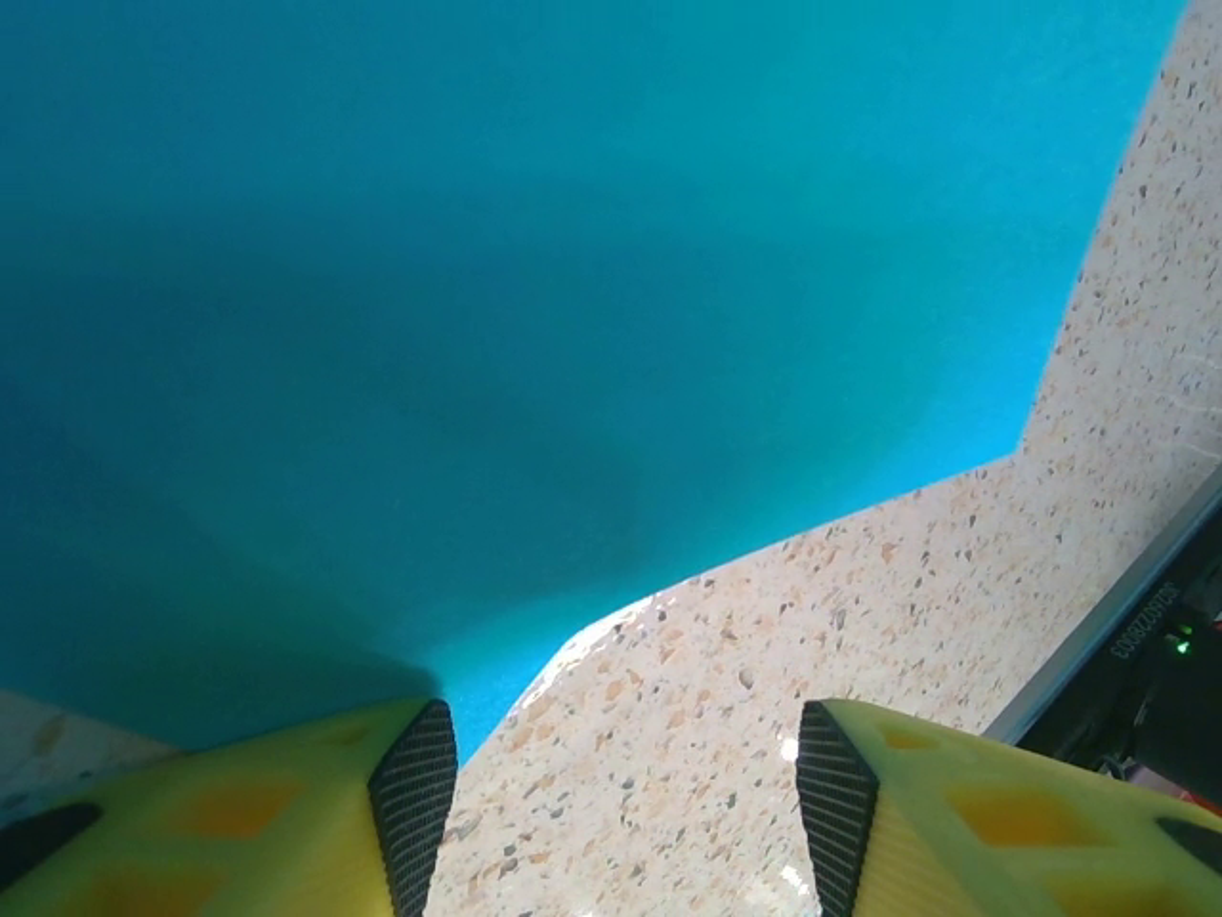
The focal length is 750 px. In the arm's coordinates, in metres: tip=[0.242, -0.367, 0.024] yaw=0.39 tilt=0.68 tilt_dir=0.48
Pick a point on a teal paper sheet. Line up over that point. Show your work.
Teal paper sheet: pixel (434, 325)
Spot straight below the gripper: (558, 672)
Gap right in the image ~ -0.014 m
Gap up in the image ~ 0.051 m
Image right, in the arm's axes = (cos(yaw), sin(yaw)) = (cos(0.39), sin(0.39)) = (0.925, 0.380)
Image up, in the arm's axes = (-sin(yaw), cos(yaw)) = (-0.380, 0.925)
Move = gap right * image right + gap up * image up = -0.014 * (0.925, 0.380) + 0.051 * (-0.380, 0.925) = (-0.032, 0.042) m
Goal = tip + move = (0.242, -0.367) + (-0.032, 0.042) = (0.210, -0.325) m
Distance to move = sqrt((-0.032)**2 + 0.042**2) = 0.053 m
Lined up before the move (within 0.02 m)? 0.053 >= 0.02, so no
